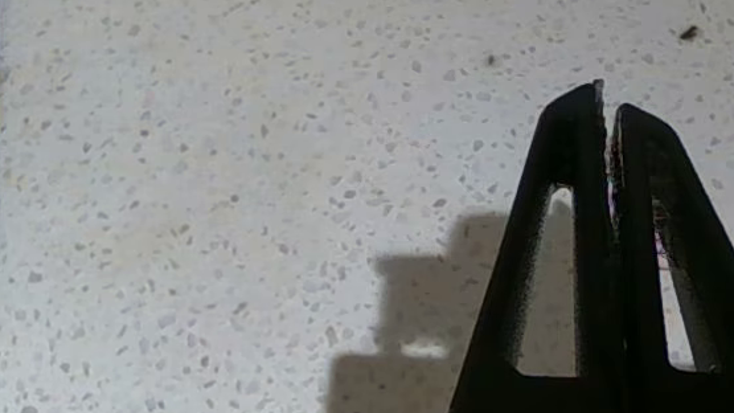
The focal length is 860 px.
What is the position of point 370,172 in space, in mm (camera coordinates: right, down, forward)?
(3, -12, 294)

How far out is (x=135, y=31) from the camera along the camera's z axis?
1.104ft

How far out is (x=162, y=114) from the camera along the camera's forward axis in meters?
0.320

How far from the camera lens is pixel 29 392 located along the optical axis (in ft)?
0.954

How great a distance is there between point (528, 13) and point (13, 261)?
0.641 feet

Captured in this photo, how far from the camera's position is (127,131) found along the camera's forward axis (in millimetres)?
320

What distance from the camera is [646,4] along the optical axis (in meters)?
0.297

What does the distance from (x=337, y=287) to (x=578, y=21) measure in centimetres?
12.7

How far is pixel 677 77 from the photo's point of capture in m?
0.283

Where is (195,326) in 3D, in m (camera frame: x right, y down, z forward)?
(-0.052, 0.037, 0.287)

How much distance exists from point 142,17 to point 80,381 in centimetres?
13.5

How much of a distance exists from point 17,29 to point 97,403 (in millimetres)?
151

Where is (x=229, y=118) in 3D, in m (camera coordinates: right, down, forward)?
(-0.046, -0.032, 0.314)

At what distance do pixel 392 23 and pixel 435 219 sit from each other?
0.080m

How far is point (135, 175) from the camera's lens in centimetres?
31.2

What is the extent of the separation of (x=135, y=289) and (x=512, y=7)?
0.162m

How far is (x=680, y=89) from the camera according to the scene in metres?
0.282

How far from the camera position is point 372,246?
284 millimetres
